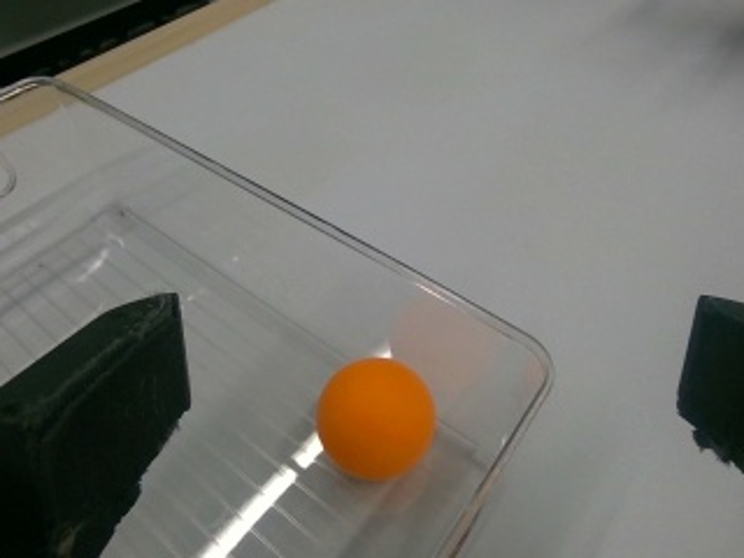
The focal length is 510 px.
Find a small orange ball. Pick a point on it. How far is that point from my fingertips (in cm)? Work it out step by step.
Where the fingertips would meet: pixel (431, 312), depth ≈ 11.4 cm
Small orange ball: pixel (375, 410), depth ≈ 16.2 cm
Ahead = object depth − fingertip depth = 16.2 − 11.4 = 4.8 cm
Right of the fingertips ≈ -1.4 cm
Down from the fingertips ≈ 3.4 cm
Straight-line distance = √(ahead² + right² + down²) = √(4.8² + (-1.4)² + 3.4²) = 6.0 cm
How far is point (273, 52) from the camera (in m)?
0.404
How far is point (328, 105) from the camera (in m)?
0.352
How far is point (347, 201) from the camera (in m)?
0.288
